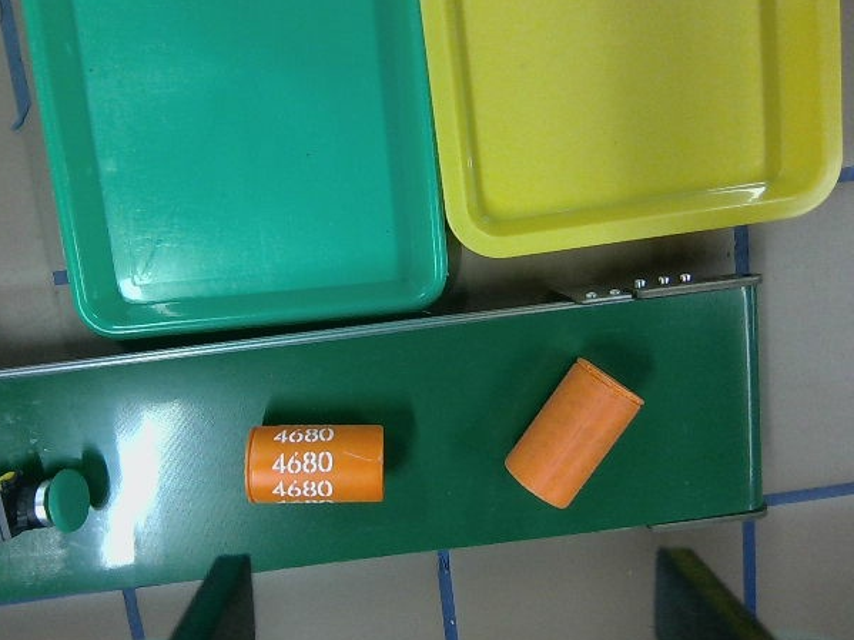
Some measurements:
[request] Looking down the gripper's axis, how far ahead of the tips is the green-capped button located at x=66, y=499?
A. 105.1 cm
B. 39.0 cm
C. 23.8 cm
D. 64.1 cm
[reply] C
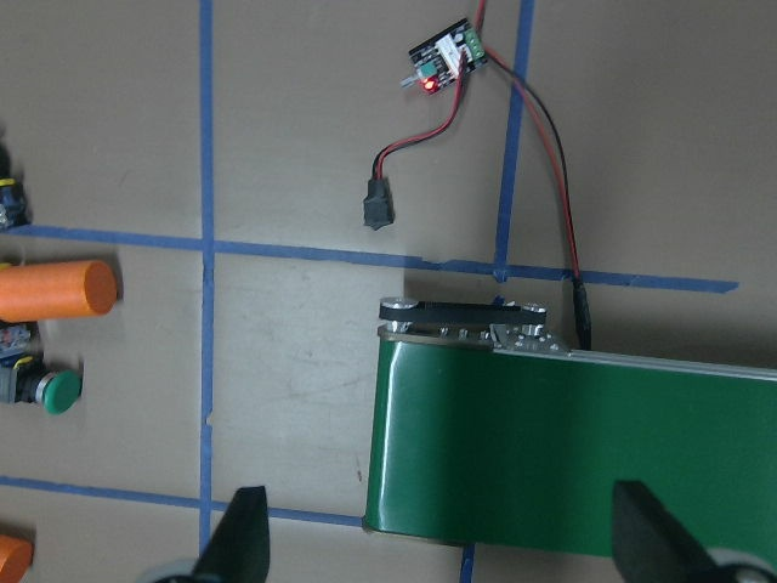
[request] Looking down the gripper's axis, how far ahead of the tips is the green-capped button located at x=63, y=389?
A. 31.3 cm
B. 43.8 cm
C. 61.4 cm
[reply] A
